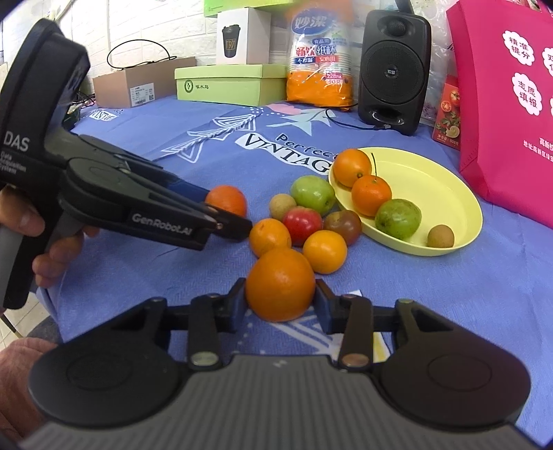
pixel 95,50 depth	93.7 cm.
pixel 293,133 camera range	40.4 cm.
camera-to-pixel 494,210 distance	25.9 cm.
